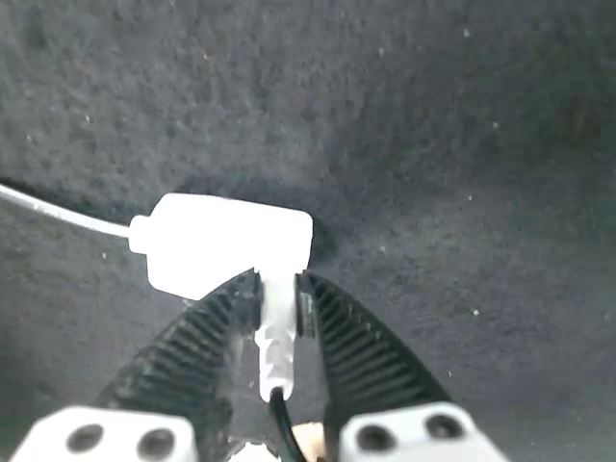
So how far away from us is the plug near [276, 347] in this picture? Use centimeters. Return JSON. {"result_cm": 11.9}
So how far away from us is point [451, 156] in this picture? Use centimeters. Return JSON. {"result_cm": 12.6}
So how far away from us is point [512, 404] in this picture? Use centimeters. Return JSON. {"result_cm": 19.0}
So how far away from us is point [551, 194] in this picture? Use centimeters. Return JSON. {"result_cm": 13.1}
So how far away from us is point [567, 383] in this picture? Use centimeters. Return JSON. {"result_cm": 18.0}
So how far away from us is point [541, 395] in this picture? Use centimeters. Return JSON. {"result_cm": 18.5}
